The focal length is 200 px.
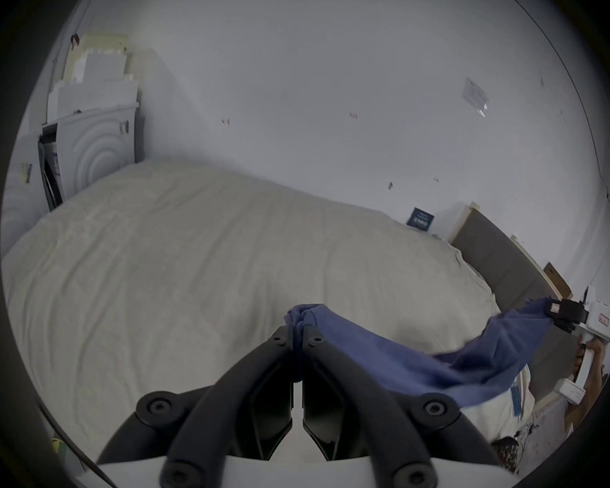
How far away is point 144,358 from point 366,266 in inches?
24.80

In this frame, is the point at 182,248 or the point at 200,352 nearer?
the point at 200,352

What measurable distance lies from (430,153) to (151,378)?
139.3cm

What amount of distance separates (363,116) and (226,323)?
1.035m

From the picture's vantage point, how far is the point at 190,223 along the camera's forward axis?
1.709ft

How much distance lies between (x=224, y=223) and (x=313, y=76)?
0.823m

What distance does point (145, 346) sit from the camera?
0.772 feet

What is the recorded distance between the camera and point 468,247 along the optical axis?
0.916 metres

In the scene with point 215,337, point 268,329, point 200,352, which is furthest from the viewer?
point 268,329

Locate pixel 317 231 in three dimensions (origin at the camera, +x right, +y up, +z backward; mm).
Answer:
(47, 45, -700)

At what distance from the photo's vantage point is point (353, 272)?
571mm

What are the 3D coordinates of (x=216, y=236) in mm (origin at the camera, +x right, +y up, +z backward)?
(-249, 22, -515)

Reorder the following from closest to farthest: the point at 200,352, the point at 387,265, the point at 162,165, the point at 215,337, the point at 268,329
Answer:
the point at 200,352, the point at 215,337, the point at 268,329, the point at 387,265, the point at 162,165

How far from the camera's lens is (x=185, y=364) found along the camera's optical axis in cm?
24.8

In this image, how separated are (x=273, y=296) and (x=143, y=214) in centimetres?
49.2

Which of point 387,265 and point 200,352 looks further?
point 387,265

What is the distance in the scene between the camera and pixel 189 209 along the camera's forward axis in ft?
1.891

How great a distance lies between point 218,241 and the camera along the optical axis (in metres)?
0.500

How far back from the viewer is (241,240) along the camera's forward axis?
53.4 centimetres

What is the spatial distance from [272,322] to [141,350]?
0.263 meters

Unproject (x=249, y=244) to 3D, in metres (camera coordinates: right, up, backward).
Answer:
(-0.153, -0.002, -0.530)

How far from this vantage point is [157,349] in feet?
0.798

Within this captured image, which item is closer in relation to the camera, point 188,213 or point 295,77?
point 188,213
